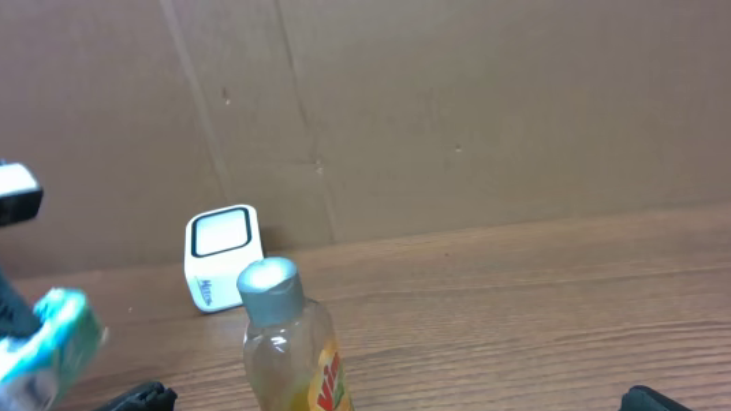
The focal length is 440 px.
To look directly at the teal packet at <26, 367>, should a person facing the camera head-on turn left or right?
right
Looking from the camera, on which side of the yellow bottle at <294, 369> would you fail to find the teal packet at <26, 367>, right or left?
right
